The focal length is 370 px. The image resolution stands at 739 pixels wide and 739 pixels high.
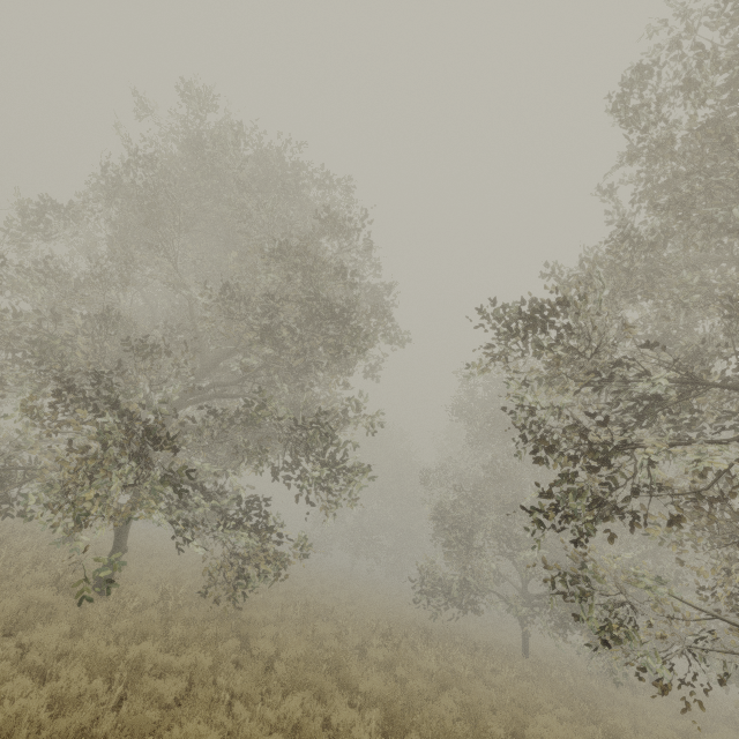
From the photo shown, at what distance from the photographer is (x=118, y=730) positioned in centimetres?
447

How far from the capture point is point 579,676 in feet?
46.6

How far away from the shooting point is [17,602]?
24.4ft

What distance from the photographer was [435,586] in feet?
55.2

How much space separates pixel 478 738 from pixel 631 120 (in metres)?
10.9

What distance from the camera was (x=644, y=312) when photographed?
9.09m

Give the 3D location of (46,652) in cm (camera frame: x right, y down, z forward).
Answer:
(-539, 473, 617)

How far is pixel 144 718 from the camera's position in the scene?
4.65m

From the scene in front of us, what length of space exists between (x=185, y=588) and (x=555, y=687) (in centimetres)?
1260

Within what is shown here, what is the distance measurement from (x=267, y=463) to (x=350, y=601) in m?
14.7

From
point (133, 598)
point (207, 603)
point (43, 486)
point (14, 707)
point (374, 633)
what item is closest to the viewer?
point (14, 707)

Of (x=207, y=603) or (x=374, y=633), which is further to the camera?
(x=374, y=633)

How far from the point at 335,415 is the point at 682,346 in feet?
26.9

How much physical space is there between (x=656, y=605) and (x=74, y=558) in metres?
15.9

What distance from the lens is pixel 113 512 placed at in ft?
21.1

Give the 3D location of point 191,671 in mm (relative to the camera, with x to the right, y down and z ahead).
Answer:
(-3174, 5372, 6574)

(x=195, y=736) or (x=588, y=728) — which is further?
(x=588, y=728)

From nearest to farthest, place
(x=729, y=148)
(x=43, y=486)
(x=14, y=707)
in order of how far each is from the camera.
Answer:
(x=14, y=707) < (x=729, y=148) < (x=43, y=486)

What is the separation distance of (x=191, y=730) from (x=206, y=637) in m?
5.03

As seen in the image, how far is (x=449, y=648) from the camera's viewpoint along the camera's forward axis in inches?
508

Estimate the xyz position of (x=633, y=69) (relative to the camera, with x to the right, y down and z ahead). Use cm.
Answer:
(428, -486, 599)

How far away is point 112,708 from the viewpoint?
568cm

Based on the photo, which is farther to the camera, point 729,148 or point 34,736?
point 729,148
